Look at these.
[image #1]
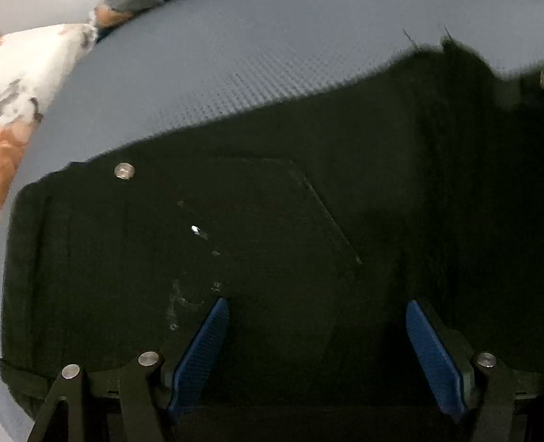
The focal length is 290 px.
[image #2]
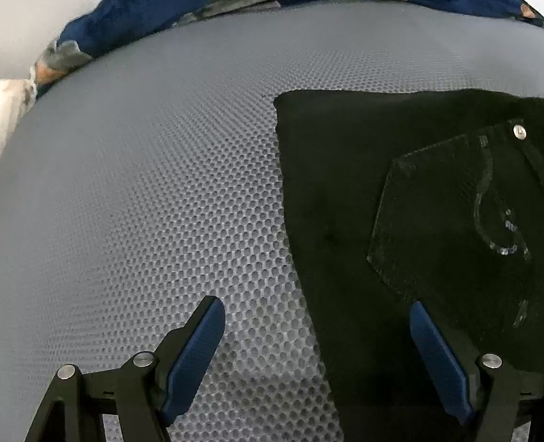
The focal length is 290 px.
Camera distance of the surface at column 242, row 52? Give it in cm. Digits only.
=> 29.3
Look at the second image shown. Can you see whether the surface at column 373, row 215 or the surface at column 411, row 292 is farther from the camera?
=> surface at column 373, row 215
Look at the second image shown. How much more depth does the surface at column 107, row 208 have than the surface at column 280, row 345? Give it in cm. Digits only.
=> 6.9
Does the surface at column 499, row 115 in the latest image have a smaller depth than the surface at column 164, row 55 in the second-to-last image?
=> Yes
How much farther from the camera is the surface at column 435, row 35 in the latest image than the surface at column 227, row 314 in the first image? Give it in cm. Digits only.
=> 15.8
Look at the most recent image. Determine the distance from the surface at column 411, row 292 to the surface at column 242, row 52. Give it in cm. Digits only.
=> 30.0
